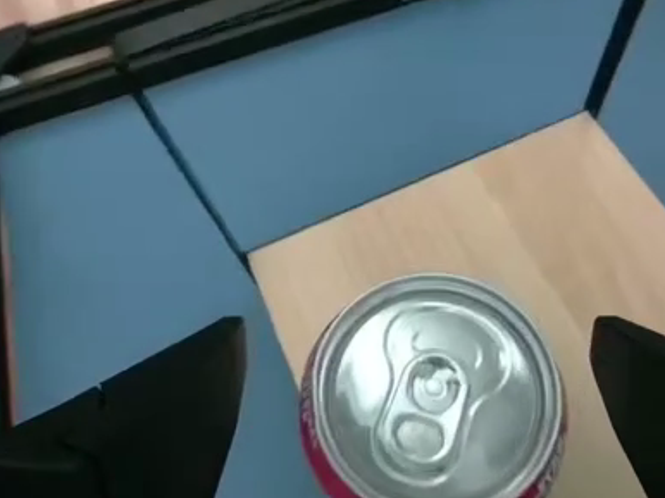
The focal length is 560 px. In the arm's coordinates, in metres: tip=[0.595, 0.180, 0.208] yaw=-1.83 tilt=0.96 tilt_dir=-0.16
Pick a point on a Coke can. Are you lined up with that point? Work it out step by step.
Coke can: pixel (433, 407)
Spot straight below the gripper: (425, 377)
Gap right in the picture ≈ 0.001 m
Gap up in the picture ≈ -0.007 m
Picture right, in the arm's axes = (cos(yaw), sin(yaw)) = (cos(-1.83), sin(-1.83)) = (-0.256, -0.967)
Picture up, in the arm's axes = (-sin(yaw), cos(yaw)) = (0.967, -0.256)
Move = gap right × picture right + gap up × picture up = 0.001 × (-0.256, -0.967) + (-0.007) × (0.967, -0.256) = (-0.007, 0.001) m
Target = tip + move = (0.595, 0.180) + (-0.007, 0.001) = (0.588, 0.181) m
Length of the move = √((-0.007)² + 0.001²) = 0.007 m
Lined up (within 0.02 m)? 0.007 < 0.02, so yes
